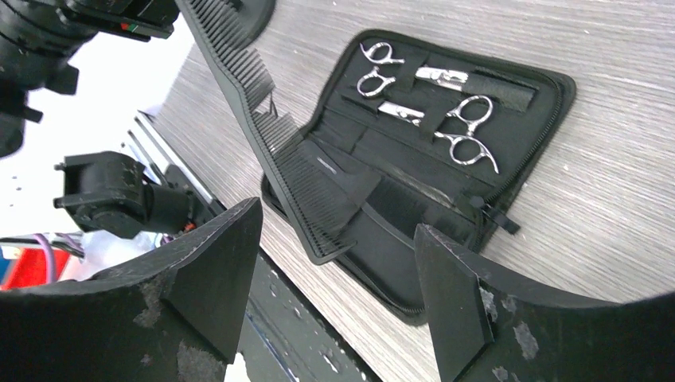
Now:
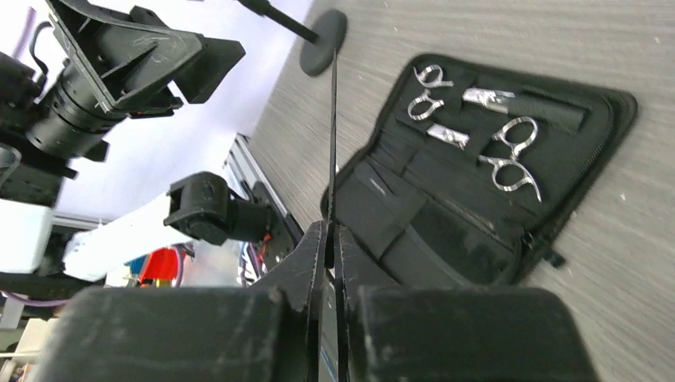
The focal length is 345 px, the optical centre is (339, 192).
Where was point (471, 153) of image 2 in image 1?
[427, 129]
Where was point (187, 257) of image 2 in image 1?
[73, 258]
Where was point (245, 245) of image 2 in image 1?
[158, 237]
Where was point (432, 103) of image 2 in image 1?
[383, 80]
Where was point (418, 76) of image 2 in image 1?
[365, 53]
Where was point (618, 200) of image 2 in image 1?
[561, 170]
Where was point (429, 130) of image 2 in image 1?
[381, 107]
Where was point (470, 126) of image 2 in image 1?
[424, 104]
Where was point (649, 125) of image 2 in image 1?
[583, 105]
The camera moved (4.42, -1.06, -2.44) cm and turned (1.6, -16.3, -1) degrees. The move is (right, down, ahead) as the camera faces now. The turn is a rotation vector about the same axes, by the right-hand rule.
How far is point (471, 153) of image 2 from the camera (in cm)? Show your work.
Same point in image 1: (427, 129)
Lens distortion: small
Without the rotation = (427, 129) rotated by (-1.6, 16.3, 1) degrees = (544, 134)
Disparity in x = 544 − 471 = 73 px
Pixels from centre = 544 − 339 = 205 px
Depth = (focal length × move right − pixels from centre × move ahead) / disparity = (345 × 4.42 − 205 × (-2.44)) / 73 = (1524.9 − (-500.2)) / 73 = 2025.1 / 73 = 27.7 cm
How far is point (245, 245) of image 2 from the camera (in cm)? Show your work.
Same point in image 1: (158, 237)
Lens distortion: small
Without the rotation = (158, 237) rotated by (-1.6, 16.3, 1) degrees = (268, 240)
Disparity in x = 268 − 245 = 23 px
Pixels from centre = 268 − 339 = -71 px
Depth = (focal length × move right − pixels from centre × move ahead) / disparity = (345 × 4.42 − (-71) × (-2.44)) / 23 = (1524.9 − 173.24) / 23 = 1351.66 / 23 = 58.8 cm
